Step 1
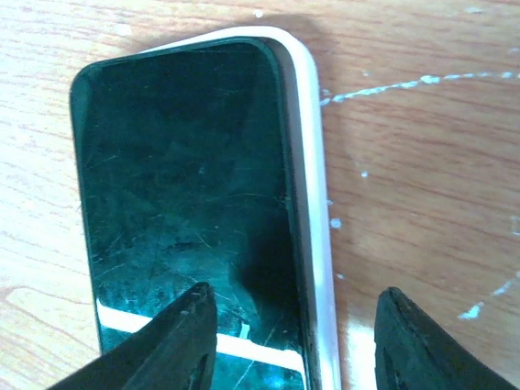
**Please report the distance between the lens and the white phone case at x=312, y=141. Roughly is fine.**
10 centimeters

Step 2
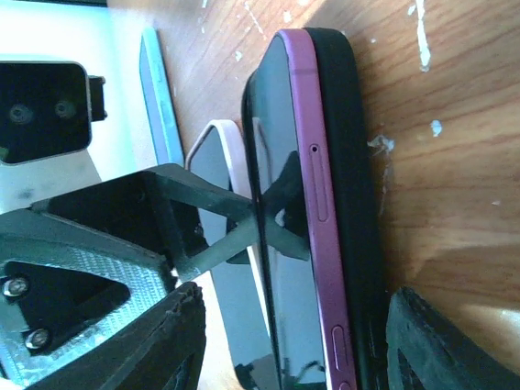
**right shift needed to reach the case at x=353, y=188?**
yes

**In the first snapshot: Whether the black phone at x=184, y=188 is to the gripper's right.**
no

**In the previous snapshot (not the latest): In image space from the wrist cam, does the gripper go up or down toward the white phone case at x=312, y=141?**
up

